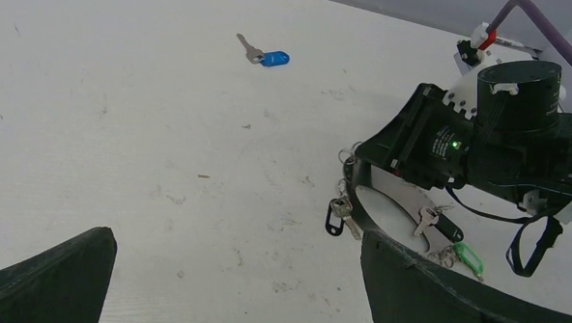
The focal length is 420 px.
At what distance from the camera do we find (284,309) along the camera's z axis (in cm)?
40.0

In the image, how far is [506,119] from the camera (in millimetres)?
345

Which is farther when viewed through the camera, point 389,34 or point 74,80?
point 389,34

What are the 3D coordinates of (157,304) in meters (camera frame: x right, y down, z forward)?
(-0.113, 0.126, 0.352)

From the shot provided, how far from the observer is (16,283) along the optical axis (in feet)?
0.276

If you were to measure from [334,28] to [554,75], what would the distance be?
1.311ft

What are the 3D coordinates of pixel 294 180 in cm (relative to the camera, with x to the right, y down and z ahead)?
(0.9, 2.3, 48.7)

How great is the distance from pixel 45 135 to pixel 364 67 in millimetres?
455

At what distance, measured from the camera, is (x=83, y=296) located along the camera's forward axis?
0.115 metres

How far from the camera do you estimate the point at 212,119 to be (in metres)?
0.485

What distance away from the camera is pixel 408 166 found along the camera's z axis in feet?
1.472

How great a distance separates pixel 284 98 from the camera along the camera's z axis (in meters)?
0.550

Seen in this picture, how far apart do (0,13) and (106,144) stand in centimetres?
19.7

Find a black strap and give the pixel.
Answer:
[532,247]

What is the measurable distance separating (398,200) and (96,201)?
35.5cm

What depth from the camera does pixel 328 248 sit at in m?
0.458

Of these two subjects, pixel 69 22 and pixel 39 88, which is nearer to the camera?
pixel 39 88

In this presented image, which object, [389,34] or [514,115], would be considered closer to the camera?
[514,115]
